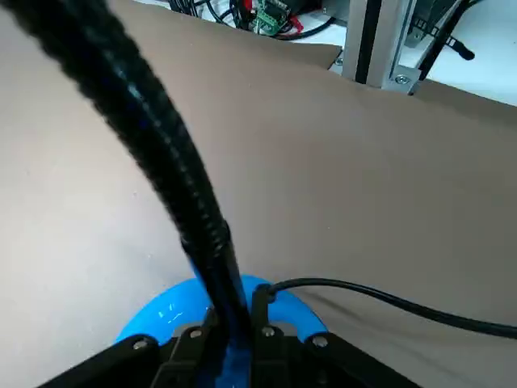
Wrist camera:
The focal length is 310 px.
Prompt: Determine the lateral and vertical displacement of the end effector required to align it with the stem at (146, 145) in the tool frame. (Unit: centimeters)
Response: Translate 1.0 cm to the left and 7.4 cm up.

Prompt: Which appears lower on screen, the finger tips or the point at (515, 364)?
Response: The point at (515, 364) is lower in the picture.

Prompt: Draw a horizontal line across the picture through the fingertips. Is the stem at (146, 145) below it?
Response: No.

